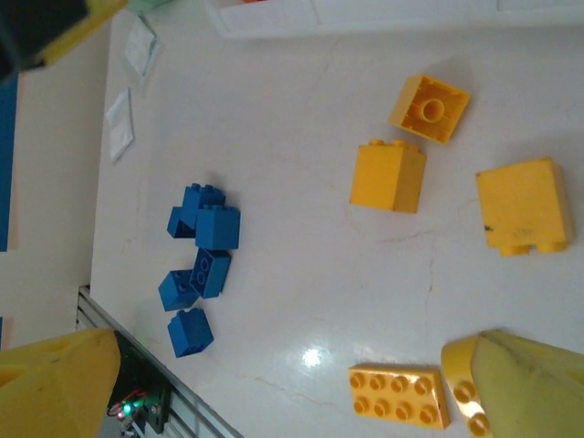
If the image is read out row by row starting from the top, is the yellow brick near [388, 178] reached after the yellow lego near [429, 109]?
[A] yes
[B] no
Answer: [A] yes
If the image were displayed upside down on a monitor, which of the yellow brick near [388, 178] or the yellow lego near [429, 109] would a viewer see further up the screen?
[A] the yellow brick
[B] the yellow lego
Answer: [A] the yellow brick
